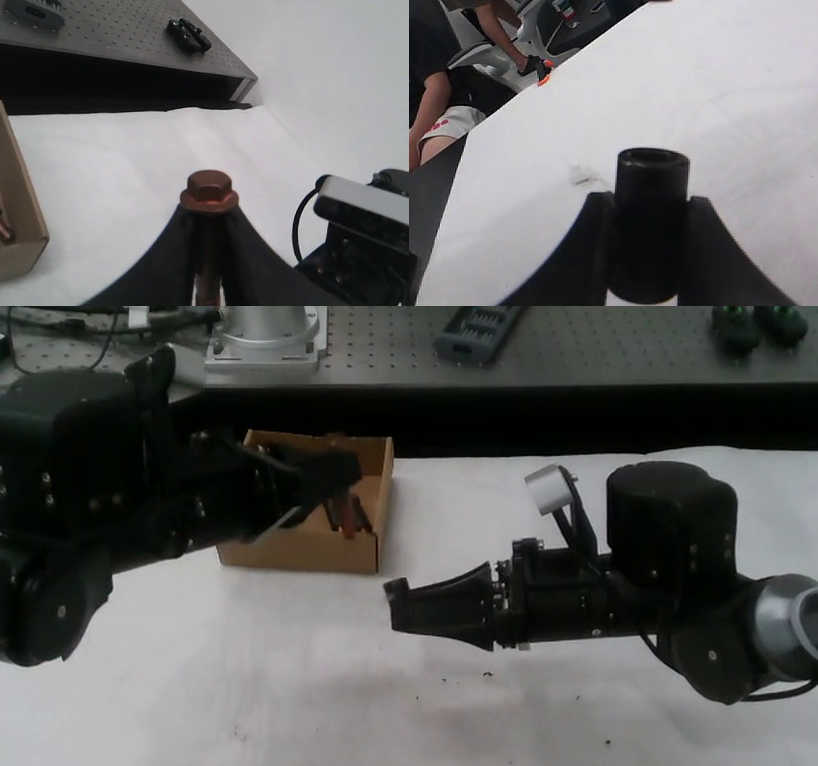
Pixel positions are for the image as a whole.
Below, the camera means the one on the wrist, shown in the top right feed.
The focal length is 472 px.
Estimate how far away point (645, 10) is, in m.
0.60
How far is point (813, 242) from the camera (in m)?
0.22
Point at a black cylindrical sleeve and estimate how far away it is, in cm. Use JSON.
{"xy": [649, 213], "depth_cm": 11.4}
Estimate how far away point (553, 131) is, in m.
0.50
